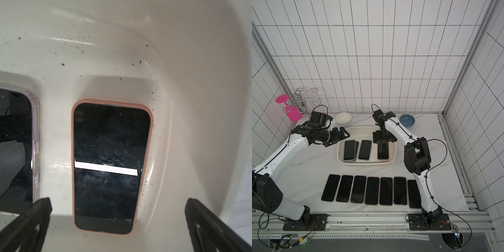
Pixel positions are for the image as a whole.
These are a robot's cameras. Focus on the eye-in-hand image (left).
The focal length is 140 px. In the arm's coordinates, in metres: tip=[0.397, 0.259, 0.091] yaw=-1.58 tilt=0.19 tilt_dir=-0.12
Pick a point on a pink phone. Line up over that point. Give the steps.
Pink phone: pixel (109, 167)
Spot straight below the gripper: (118, 164)
Gap right in the picture ≈ -0.009 m
Gap up in the picture ≈ -0.005 m
Picture right, in the arm's axes = (cos(yaw), sin(yaw)) = (cos(-1.58), sin(-1.58)) = (-0.009, -1.000)
Picture up, in the arm's axes = (-sin(yaw), cos(yaw)) = (1.000, -0.009)
Move = gap right · picture right + gap up · picture up = -0.009 · (-0.009, -1.000) + (-0.005) · (1.000, -0.009) = (-0.005, 0.009) m
Target = tip + move = (0.397, 0.259) + (-0.005, 0.009) = (0.392, 0.268) m
Length of the move = √((-0.005)² + 0.009²) = 0.010 m
Lined up already (within 0.02 m)? 0.010 < 0.02, so yes
